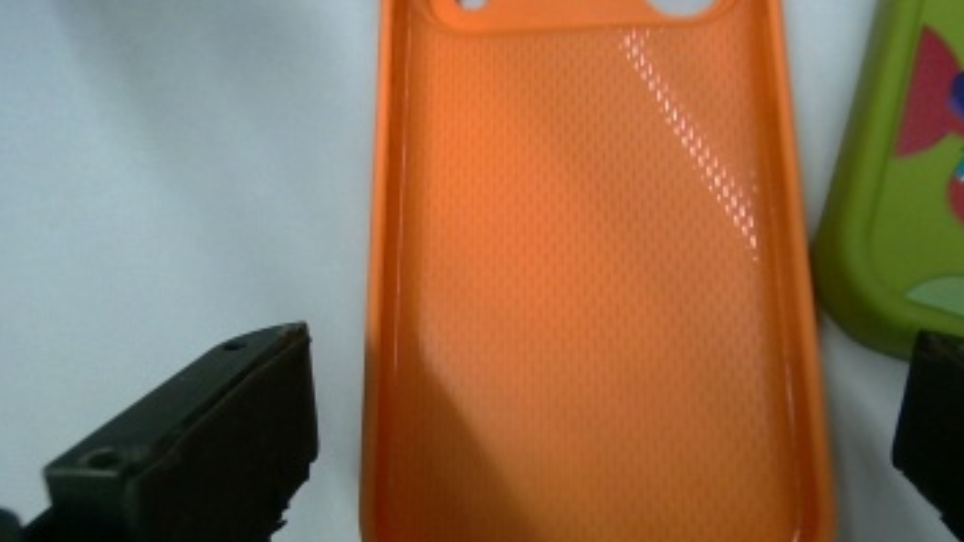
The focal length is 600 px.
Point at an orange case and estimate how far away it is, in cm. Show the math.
Position in the image: (595, 436)
Edge pixels: (371, 291), (809, 291)
Size in pixels = 809 − 371 = 438 px
Real size ≈ 7.7 cm
Distance from the camera = focal length × real size / size in pixels = 600 × 7.7 / 438 = 10.5 cm
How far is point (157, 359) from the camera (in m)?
0.114
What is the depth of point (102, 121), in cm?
12.7
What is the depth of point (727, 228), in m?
0.110
